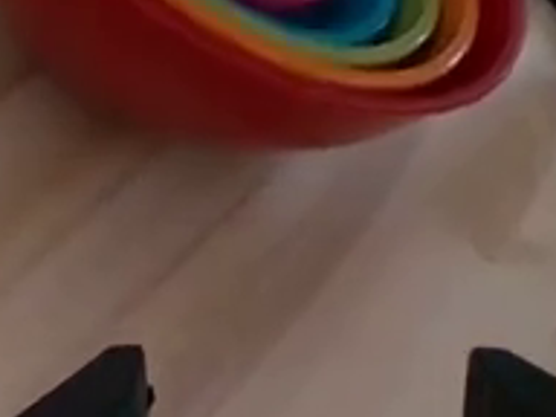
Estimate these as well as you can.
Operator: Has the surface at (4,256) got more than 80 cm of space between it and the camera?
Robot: No
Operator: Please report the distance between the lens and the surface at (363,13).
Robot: Approx. 39.5 cm
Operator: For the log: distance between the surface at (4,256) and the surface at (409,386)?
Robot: Approx. 18.2 cm
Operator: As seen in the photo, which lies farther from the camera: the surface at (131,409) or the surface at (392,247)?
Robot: The surface at (392,247)
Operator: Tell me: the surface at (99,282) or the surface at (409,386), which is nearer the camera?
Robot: The surface at (99,282)
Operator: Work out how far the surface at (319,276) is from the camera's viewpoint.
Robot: Approx. 40.8 cm
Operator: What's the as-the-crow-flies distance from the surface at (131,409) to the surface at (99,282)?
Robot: Approx. 25.9 cm
